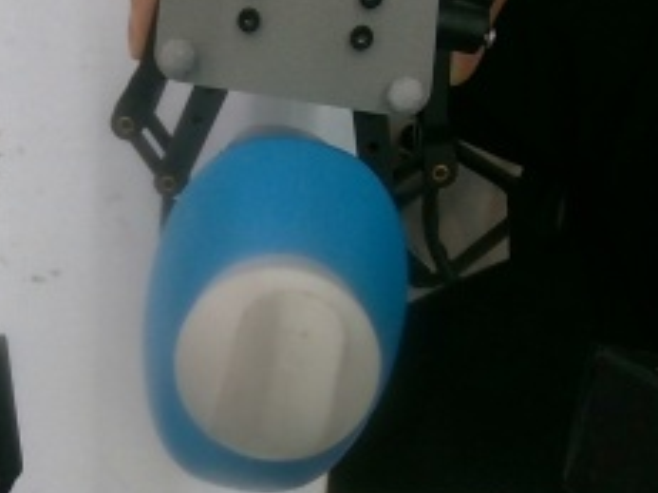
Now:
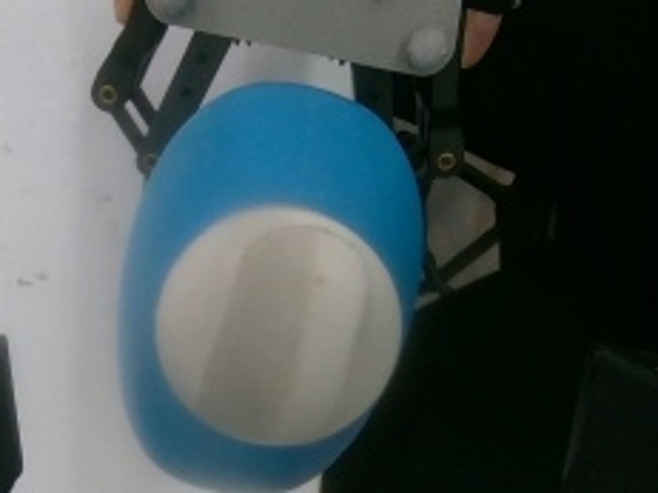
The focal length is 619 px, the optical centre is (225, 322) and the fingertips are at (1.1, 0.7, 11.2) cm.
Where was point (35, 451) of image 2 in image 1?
[50, 444]
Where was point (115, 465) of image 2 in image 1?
[132, 457]
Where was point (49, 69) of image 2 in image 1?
[60, 73]
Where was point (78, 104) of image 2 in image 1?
[89, 107]
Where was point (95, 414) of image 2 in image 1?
[109, 407]
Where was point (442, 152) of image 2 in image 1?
[437, 164]
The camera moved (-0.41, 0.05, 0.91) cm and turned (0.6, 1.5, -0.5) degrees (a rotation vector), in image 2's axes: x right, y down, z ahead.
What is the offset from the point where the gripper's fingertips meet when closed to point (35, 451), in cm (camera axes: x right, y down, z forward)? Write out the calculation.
In image 1: (50, 444)
Lens distortion: small
Corrected for the turn = (50, 444) rotated by (-0.6, -1.5, 0.5) degrees = (31, 450)
Disparity in x = 31 − 35 = -4 px, too small to triangulate
Depth ≈ 33.0 cm
Right of the camera = (x − centre x) × depth / focal length = (35 − 225) × 33.0 / 619 = -10.1 cm
Down from the camera = (y − centre y) × depth / focal length = (451 − 322) × 33.0 / 619 = 6.9 cm
Offset = (right, down, depth) − fingertips = (-10.1, 6.9, 33.0) − (1.1, 0.7, 11.2) = (-11.2, 6.2, 21.8) cm
If I closed now, would that point be between the fingertips? no
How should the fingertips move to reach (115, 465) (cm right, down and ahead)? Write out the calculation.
In image 1: (132, 457)
Lens distortion: small
Corrected for the turn = (132, 457) rotated by (-0.6, -1.5, 0.5) degrees = (114, 464)
Disparity in x = 114 − 115 = -1 px, too small to triangulate
Depth ≈ 33.4 cm
Right of the camera = (x − centre x) × depth / focal length = (115 − 225) × 33.4 / 619 = -5.9 cm
Down from the camera = (y − centre y) × depth / focal length = (465 − 322) × 33.4 / 619 = 7.7 cm
Offset = (right, down, depth) − fingertips = (-5.9, 7.7, 33.4) − (1.1, 0.7, 11.2) = (-7.0, 7.0, 22.2) cm
If I closed now, would that point be between the fingertips? no
